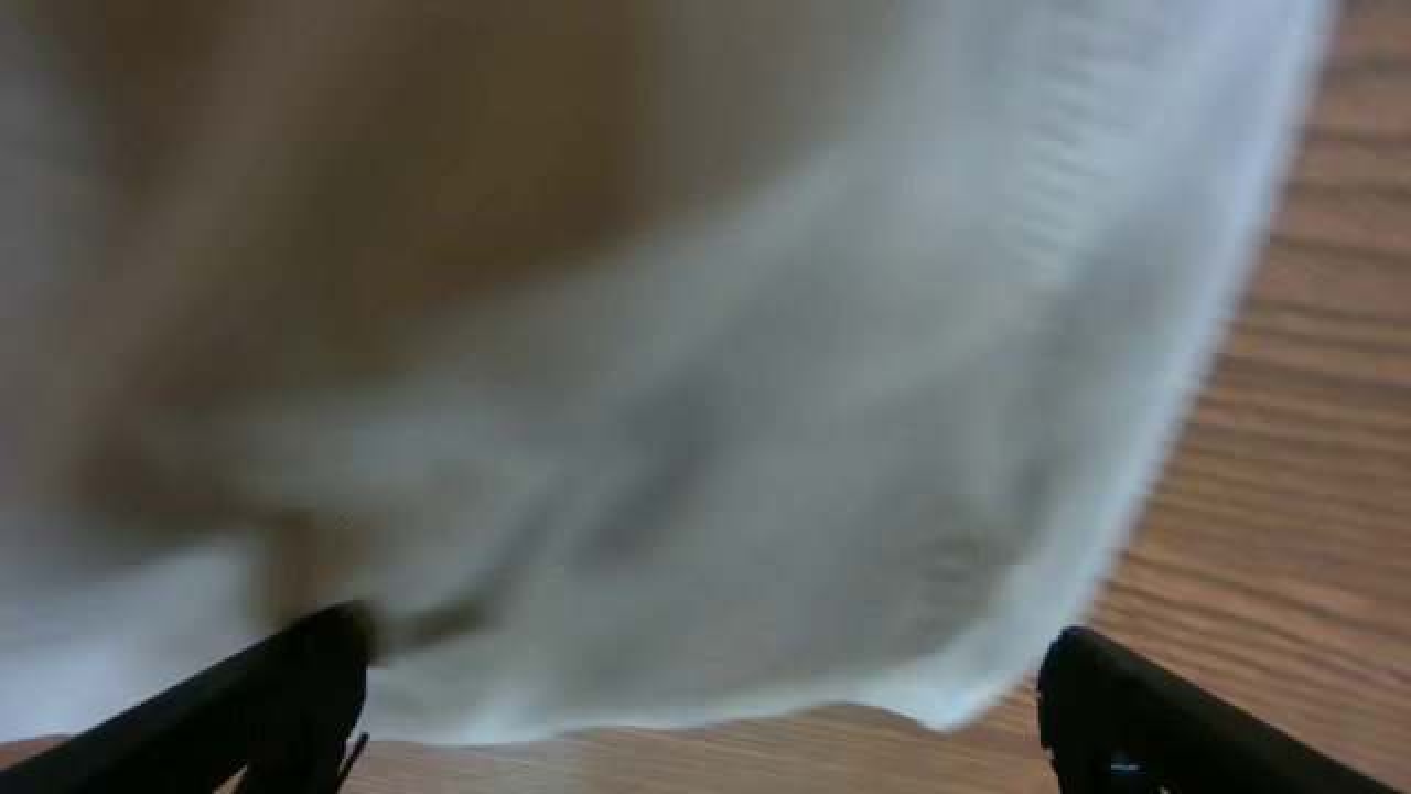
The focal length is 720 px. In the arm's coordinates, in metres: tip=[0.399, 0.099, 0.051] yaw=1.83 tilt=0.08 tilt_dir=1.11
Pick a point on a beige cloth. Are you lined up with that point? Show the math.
Beige cloth: pixel (629, 331)
Spot straight below the gripper: (687, 429)
Error right in the picture ≈ -0.011 m
Error up in the picture ≈ 0.021 m
Picture right, in the arm's axes = (cos(yaw), sin(yaw)) = (cos(1.83), sin(1.83)) = (-0.256, 0.967)
Picture up, in the arm's axes = (-sin(yaw), cos(yaw)) = (-0.967, -0.256)
Move = error right × picture right + error up × picture up = -0.011 × (-0.256, 0.967) + 0.021 × (-0.967, -0.256) = (-0.017, -0.016) m
Target = tip + move = (0.399, 0.099) + (-0.017, -0.016) = (0.382, 0.083) m
Length of the move = √((-0.017)² + (-0.016)²) = 0.023 m
Lined up (within 0.02 m)? 0.023 ≥ 0.02, so no
